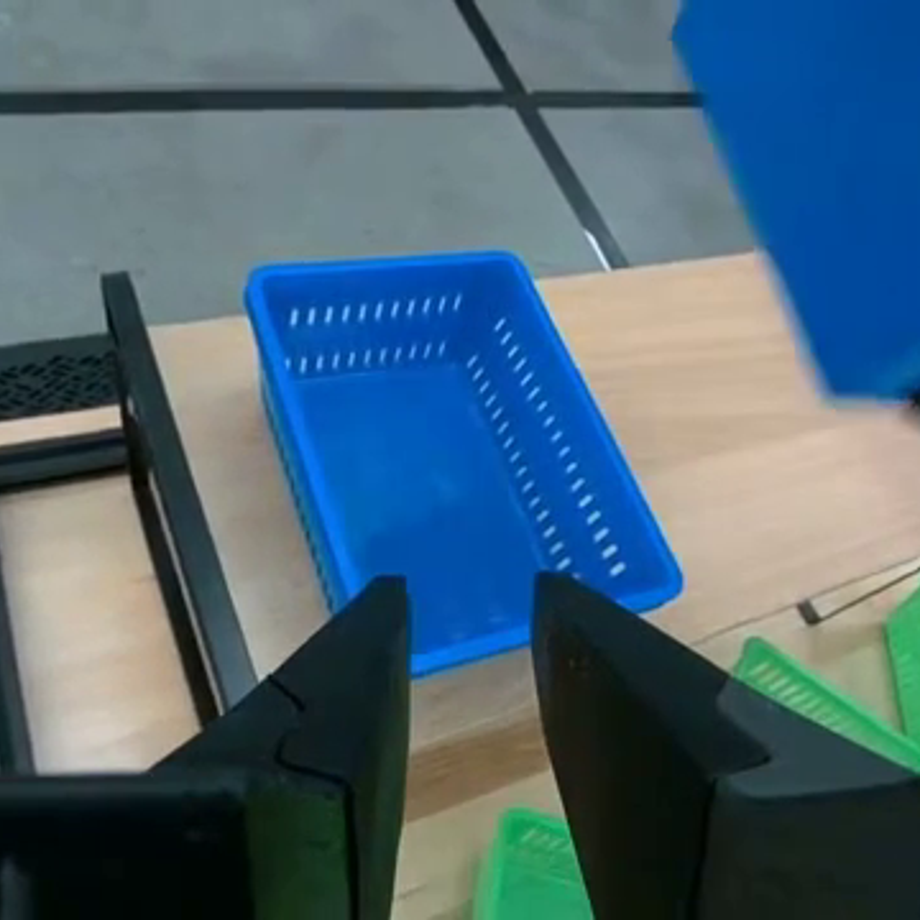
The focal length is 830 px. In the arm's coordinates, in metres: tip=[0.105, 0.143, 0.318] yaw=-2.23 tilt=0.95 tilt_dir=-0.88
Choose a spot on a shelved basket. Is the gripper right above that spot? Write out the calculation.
Shelved basket: pixel (451, 448)
Where the gripper would land: (209, 883)
Offset right in the picture: about 0.063 m
Offset up in the picture: about 0.147 m
Picture right, in the arm's axes = (cos(yaw), sin(yaw)) = (cos(-2.23), sin(-2.23)) = (-0.612, -0.790)
Picture up, in the arm's axes = (-sin(yaw), cos(yaw)) = (0.790, -0.612)
Move = offset right * picture right + offset up * picture up = 0.063 * (-0.612, -0.790) + 0.147 * (0.790, -0.612) = (0.078, -0.140) m
New position = tip + move = (0.105, 0.143) + (0.078, -0.140) = (0.183, 0.003) m
Distance to move = sqrt(0.078^2 + (-0.140)^2) = 0.160 m
Lined up (within 0.02 m)? 0.160 >= 0.02, so no
